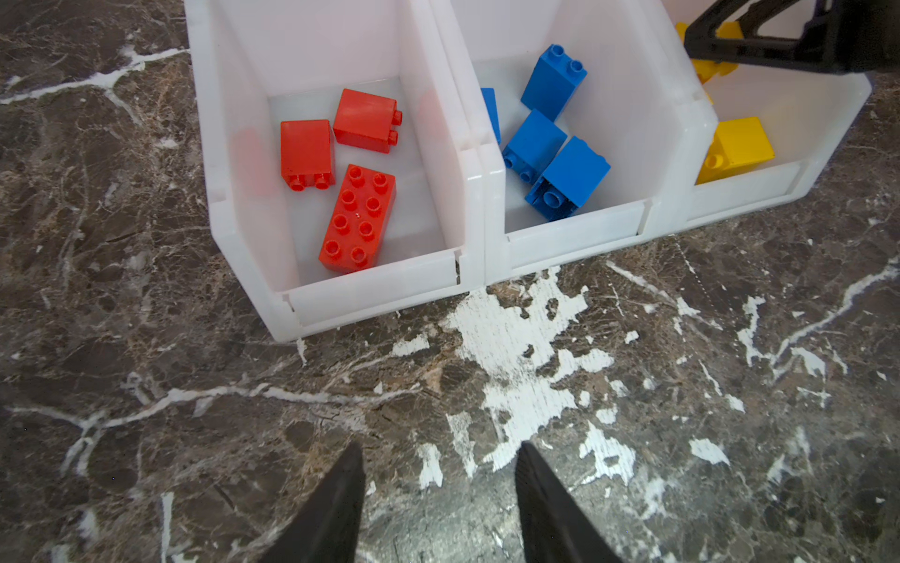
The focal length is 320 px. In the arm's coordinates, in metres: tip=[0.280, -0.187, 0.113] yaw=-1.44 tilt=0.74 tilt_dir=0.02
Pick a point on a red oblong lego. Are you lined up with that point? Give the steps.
Red oblong lego: at (354, 235)
Where the gripper would land if it went straight down: (419, 416)
Gap right in the image ≈ -0.042 m
Gap up in the image ≈ 0.102 m
Image right, in the arm's axes = (cos(yaw), sin(yaw)) = (cos(-1.44), sin(-1.44)) = (0.130, -0.991)
Image up, in the arm's axes = (-sin(yaw), cos(yaw)) = (0.991, 0.130)
Move = gap right × image right + gap up × image up = -0.042 × (0.130, -0.991) + 0.102 × (0.991, 0.130) = (0.096, 0.055) m
Goal = tip + move = (0.280, -0.187) + (0.096, 0.055) = (0.376, -0.132) m
Length of the move = √(0.096² + 0.055²) = 0.111 m
Lined up (within 0.02 m)? 0.111 ≥ 0.02, so no
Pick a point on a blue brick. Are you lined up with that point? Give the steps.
Blue brick: at (558, 75)
Where the gripper would land if it went straight down: (419, 416)
Gap right in the image ≈ 0.091 m
Gap up in the image ≈ 0.205 m
Image right, in the arm's axes = (cos(yaw), sin(yaw)) = (cos(-1.44), sin(-1.44)) = (0.130, -0.991)
Image up, in the arm's axes = (-sin(yaw), cos(yaw)) = (0.991, 0.130)
Move = gap right × image right + gap up × image up = 0.091 × (0.130, -0.991) + 0.205 × (0.991, 0.130) = (0.215, -0.064) m
Goal = tip + move = (0.280, -0.187) + (0.215, -0.064) = (0.495, -0.251) m
Length of the move = √(0.215² + (-0.064)²) = 0.224 m
Lined up (within 0.02 m)? 0.224 ≥ 0.02, so no
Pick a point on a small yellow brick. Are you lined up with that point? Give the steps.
Small yellow brick: at (742, 147)
Where the gripper would land if it went straight down: (419, 416)
Gap right in the image ≈ 0.223 m
Gap up in the image ≈ 0.164 m
Image right, in the arm's axes = (cos(yaw), sin(yaw)) = (cos(-1.44), sin(-1.44)) = (0.130, -0.991)
Image up, in the arm's axes = (-sin(yaw), cos(yaw)) = (0.991, 0.130)
Move = gap right × image right + gap up × image up = 0.223 × (0.130, -0.991) + 0.164 × (0.991, 0.130) = (0.192, -0.200) m
Goal = tip + move = (0.280, -0.187) + (0.192, -0.200) = (0.472, -0.387) m
Length of the move = √(0.192² + (-0.200)²) = 0.277 m
Lined up (within 0.02 m)? 0.277 ≥ 0.02, so no
